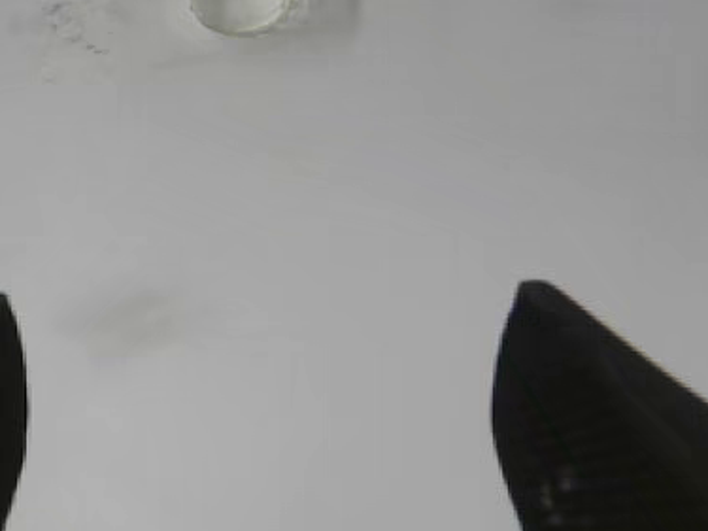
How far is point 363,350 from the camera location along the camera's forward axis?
37.3 centimetres

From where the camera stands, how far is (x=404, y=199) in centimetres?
41.0

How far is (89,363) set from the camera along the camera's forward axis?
369 mm

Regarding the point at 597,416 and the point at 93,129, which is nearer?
the point at 597,416

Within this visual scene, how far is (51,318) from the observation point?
0.38m

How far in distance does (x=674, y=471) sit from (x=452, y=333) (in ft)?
0.96

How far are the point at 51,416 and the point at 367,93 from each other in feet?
0.67

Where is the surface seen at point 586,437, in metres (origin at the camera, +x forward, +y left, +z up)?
(0.101, -0.024, -0.017)

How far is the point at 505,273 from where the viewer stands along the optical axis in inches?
15.42

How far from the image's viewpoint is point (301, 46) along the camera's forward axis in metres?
0.46

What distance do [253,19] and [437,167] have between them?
126 mm

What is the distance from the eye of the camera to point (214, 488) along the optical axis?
0.34 m

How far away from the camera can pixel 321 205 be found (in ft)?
1.34

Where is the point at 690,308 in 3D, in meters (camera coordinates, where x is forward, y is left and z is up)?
(0.384, -0.132, -0.016)

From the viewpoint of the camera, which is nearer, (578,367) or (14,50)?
(578,367)

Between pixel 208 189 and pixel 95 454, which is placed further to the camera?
pixel 208 189

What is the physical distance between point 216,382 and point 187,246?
64mm

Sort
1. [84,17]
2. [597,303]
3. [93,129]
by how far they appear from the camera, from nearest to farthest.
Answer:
[597,303] < [93,129] < [84,17]

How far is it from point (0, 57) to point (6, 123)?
1.81 inches

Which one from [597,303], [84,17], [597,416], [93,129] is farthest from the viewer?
[84,17]

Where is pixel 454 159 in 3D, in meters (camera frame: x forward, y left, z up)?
(0.422, -0.045, 0.048)

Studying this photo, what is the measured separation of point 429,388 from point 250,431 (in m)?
0.07

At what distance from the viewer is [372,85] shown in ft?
1.46
